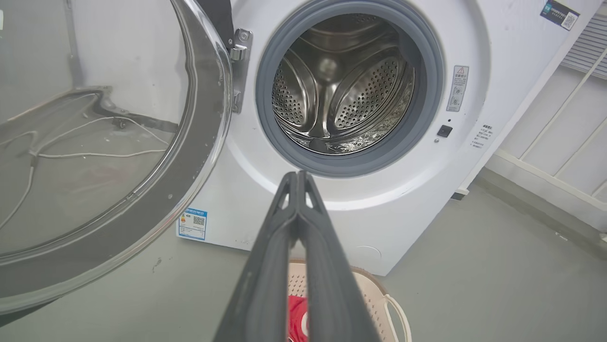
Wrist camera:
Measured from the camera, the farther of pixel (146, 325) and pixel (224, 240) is pixel (224, 240).
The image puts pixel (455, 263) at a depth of 86 centimeters.
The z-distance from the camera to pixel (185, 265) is 59 centimeters.
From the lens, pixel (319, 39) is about 71 centimeters away.
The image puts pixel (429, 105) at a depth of 43 centimeters.
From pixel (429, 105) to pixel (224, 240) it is 57 centimeters.
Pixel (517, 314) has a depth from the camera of 72 centimeters.
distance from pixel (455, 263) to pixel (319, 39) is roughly 94 centimeters
